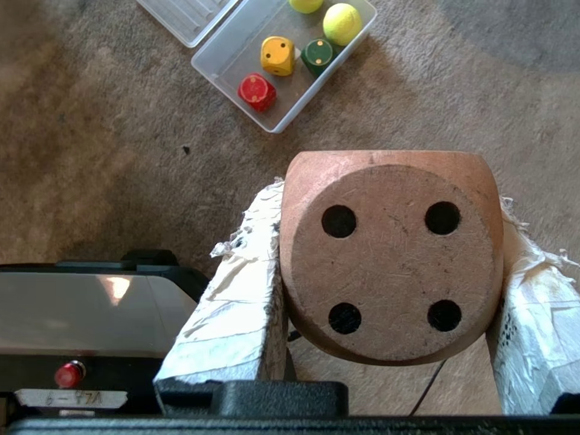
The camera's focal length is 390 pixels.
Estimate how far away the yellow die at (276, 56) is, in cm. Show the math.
True size ~ 5.4 cm
Endpoints: (260, 56), (293, 56)
Apparent size = 293 - 260 = 33 px
Distance from the camera = focal length * true size / apparent size = 390 * 5.4 / 33 = 63.8 cm
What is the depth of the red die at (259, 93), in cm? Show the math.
True size ~ 5.8 cm
Endpoints: (243, 80), (271, 104)
Apparent size = sqrt((271 - 243)**2 + (104 - 80)**2) = 37 px
Distance from the camera = focal length * true size / apparent size = 390 * 5.8 / 37 = 61.1 cm
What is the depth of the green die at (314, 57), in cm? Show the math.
True size ~ 5.3 cm
Endpoints: (306, 66), (329, 43)
Apparent size = sqrt((329 - 306)**2 + (66 - 43)**2) = 33 px
Distance from the camera = focal length * true size / apparent size = 390 * 5.3 / 33 = 62.6 cm
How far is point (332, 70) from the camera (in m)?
0.64
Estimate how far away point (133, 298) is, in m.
0.45
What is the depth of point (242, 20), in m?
0.68
